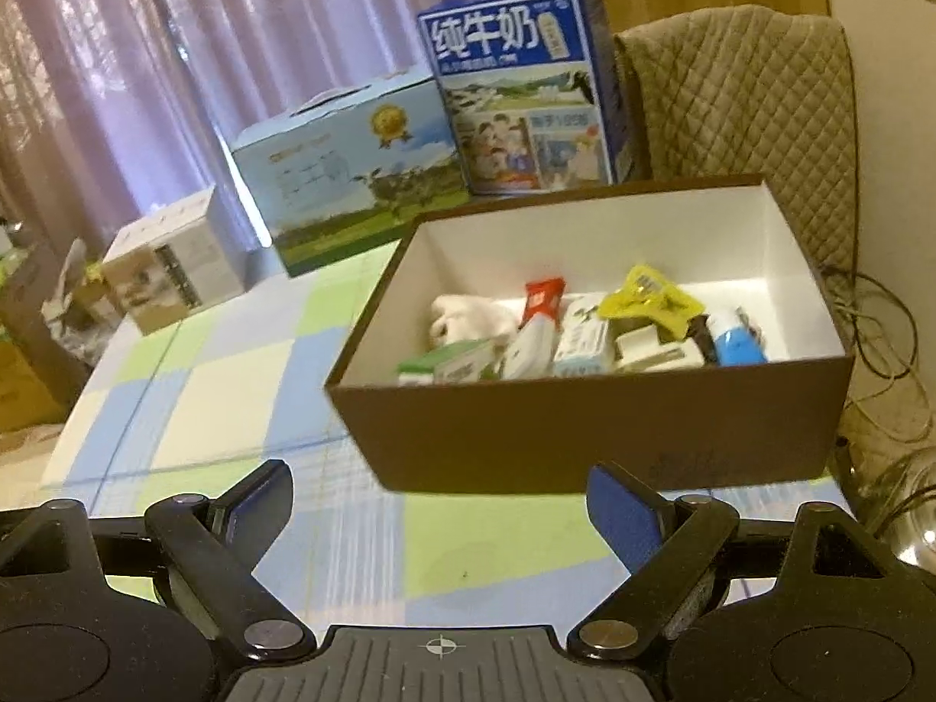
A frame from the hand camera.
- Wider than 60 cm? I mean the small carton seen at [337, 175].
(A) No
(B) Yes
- (A)
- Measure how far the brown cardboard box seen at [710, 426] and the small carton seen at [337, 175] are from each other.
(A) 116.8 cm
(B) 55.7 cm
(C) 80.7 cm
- (B)
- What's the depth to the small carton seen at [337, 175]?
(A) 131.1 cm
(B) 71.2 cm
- (B)
